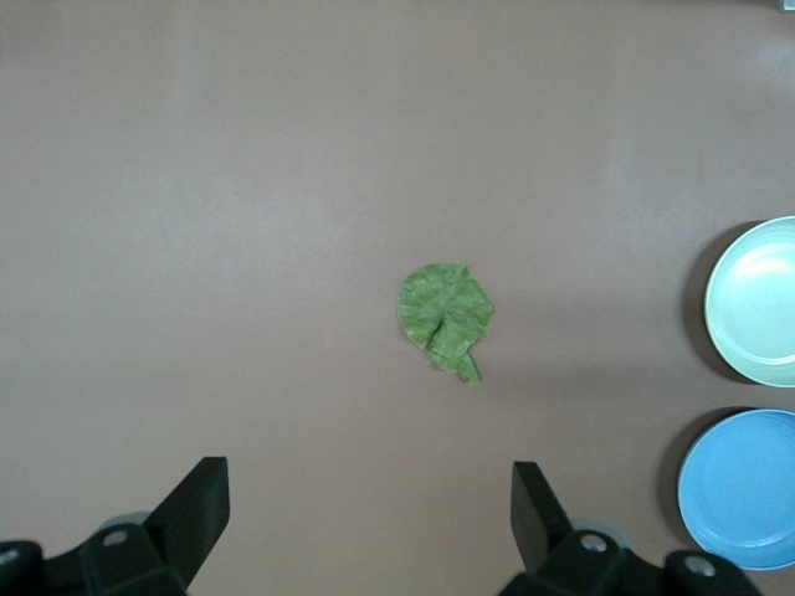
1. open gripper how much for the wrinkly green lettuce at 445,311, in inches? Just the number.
4.2
